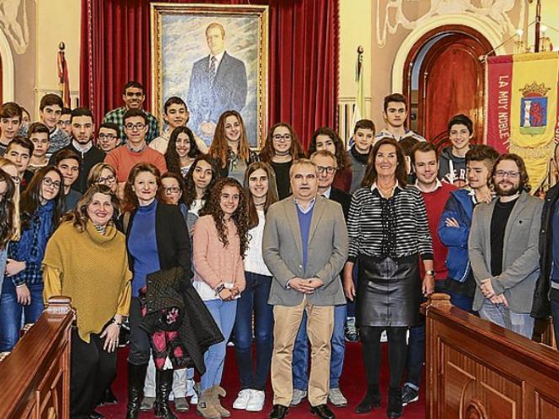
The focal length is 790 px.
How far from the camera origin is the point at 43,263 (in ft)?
13.7

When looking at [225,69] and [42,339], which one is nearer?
[42,339]

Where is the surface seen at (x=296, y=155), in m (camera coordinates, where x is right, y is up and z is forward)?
(0.12, 0.36, 5.27)

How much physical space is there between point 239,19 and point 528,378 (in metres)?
6.91

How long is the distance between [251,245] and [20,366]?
7.97 feet

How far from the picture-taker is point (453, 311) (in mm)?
3771

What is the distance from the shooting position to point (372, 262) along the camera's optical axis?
15.4 feet

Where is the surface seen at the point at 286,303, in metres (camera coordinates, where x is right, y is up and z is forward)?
(0.04, -0.54, 4.55)

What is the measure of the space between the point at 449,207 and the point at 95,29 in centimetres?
523

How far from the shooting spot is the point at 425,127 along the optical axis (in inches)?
352

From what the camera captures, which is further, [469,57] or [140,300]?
[469,57]

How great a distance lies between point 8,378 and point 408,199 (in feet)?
9.60

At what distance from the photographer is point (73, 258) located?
165 inches

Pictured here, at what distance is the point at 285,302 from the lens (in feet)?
14.9

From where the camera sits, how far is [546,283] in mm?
4285

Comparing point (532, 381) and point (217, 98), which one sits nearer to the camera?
point (532, 381)

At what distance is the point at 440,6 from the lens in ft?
29.0

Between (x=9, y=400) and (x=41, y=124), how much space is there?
11.5 ft

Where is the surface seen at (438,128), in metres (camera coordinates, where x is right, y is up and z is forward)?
(1.78, 0.91, 8.93)

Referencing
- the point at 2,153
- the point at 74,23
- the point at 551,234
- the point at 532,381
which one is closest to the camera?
the point at 532,381

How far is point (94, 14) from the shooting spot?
28.1 ft

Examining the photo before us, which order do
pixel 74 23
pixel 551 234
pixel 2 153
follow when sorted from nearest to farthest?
pixel 551 234
pixel 2 153
pixel 74 23

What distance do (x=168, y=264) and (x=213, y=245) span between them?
0.30m
